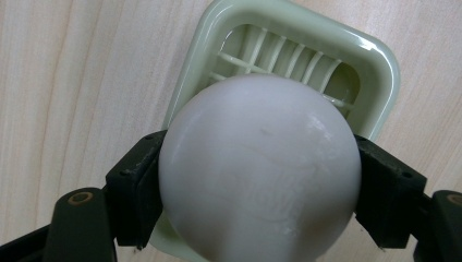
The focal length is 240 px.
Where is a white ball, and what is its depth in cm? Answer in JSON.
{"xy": [260, 164], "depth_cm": 6.6}
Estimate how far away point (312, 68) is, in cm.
10.7
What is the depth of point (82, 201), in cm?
6.4
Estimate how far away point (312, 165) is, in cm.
6.6
